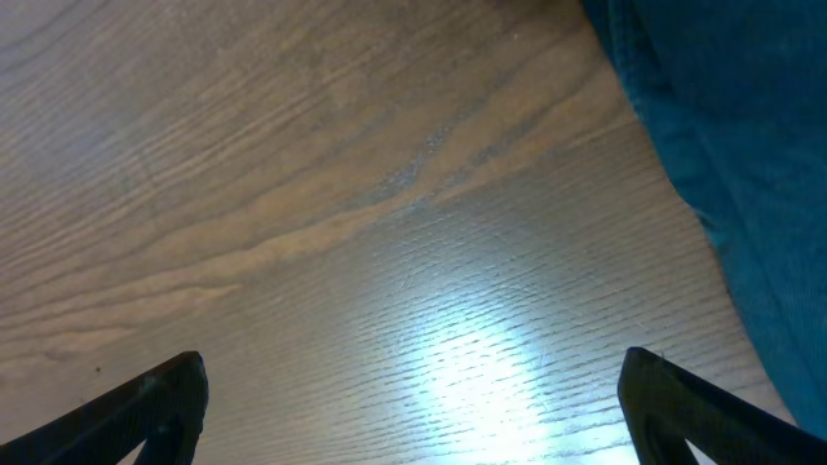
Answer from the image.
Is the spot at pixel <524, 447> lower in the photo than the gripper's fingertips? yep
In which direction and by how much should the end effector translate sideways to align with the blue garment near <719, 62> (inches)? right: 5.0in
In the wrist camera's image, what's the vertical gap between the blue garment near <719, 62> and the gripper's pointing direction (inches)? up: 2.5in
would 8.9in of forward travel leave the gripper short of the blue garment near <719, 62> nope
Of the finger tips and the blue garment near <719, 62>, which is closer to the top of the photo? the blue garment near <719, 62>
